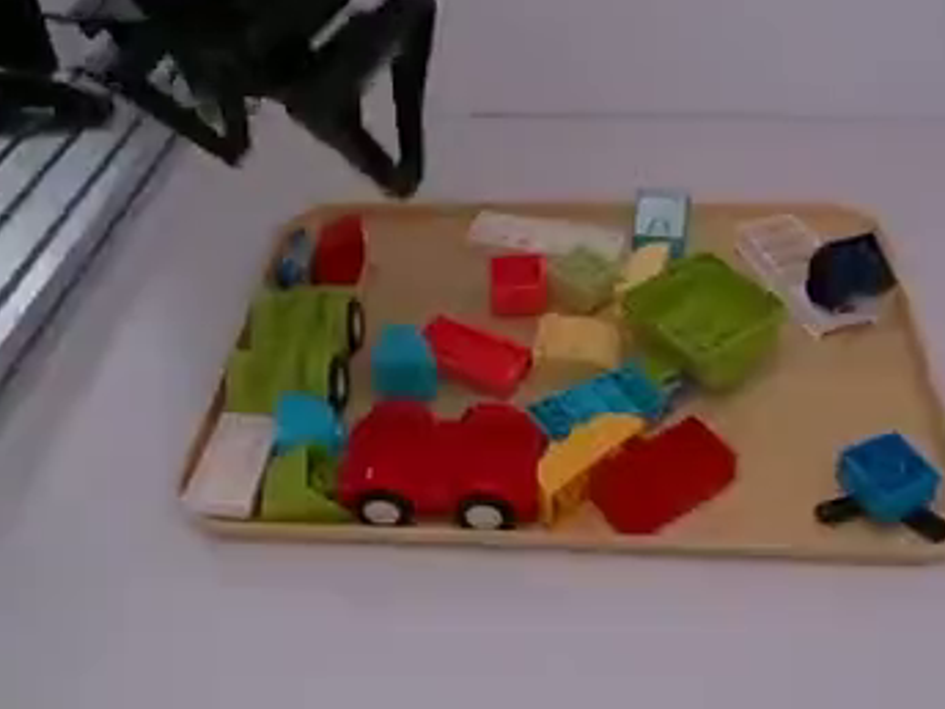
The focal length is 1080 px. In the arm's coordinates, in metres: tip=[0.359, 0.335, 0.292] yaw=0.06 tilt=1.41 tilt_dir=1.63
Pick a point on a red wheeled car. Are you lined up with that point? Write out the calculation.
Red wheeled car: at (443, 463)
Going straight down, the gripper lands: below the image
Offset right in the image ≈ -0.034 m
Offset up in the image ≈ 0.298 m
Image right, in the arm's axes = (cos(yaw), sin(yaw)) = (cos(0.06), sin(0.06)) = (0.998, 0.060)
Image up, in the arm's axes = (-sin(yaw), cos(yaw)) = (-0.060, 0.998)
Move = offset right × image right + offset up × image up = -0.034 × (0.998, 0.060) + 0.298 × (-0.060, 0.998) = (-0.052, 0.295) m
Goal = tip + move = (0.359, 0.335) + (-0.052, 0.295) = (0.307, 0.630) m
Distance to move = √((-0.052)² + 0.295²) = 0.300 m
Lined up (within 0.02 m)? 0.300 ≥ 0.02, so no
